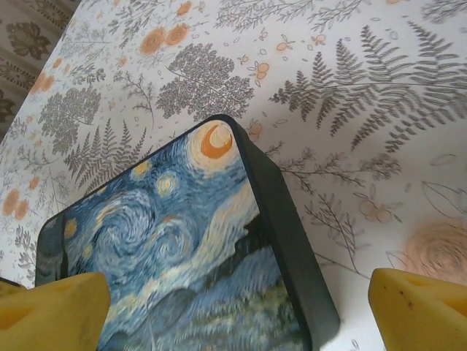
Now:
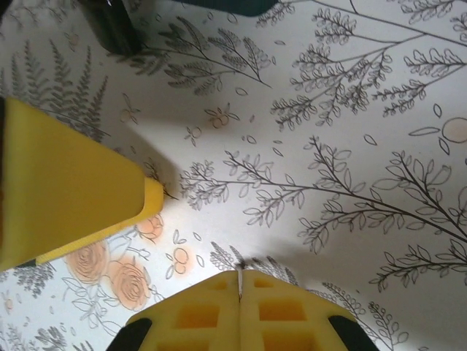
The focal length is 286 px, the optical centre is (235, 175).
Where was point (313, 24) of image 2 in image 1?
out of view
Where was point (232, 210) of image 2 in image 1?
out of view
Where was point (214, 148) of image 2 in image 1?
out of view
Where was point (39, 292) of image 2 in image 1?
out of view
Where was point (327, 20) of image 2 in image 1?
out of view
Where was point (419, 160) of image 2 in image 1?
out of view
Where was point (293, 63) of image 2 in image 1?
out of view
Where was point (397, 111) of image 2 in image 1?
out of view
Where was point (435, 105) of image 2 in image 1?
out of view
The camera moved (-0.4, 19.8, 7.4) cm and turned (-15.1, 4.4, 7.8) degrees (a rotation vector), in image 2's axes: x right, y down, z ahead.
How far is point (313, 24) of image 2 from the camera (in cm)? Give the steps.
Same point in image 1: out of view, so can't triangulate
Depth by eye ≈ 12.1 cm
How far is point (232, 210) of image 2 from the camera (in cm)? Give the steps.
Same point in image 1: out of view, so can't triangulate
Depth by eye ≈ 13.6 cm
